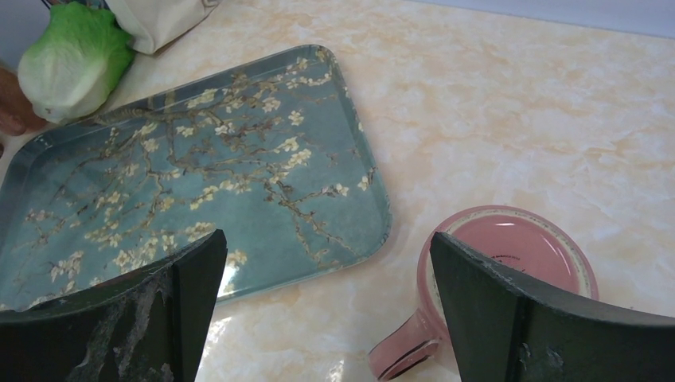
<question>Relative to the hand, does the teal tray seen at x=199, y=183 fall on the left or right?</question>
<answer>left</answer>
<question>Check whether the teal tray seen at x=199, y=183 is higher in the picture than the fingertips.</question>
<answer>yes</answer>
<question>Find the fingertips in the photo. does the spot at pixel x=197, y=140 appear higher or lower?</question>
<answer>higher</answer>
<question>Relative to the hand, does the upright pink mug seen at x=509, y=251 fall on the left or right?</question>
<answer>right</answer>
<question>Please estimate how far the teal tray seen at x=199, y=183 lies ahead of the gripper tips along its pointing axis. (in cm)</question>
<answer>around 17.5cm</answer>
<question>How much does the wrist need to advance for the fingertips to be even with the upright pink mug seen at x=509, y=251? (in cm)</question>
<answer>around 1.0cm</answer>
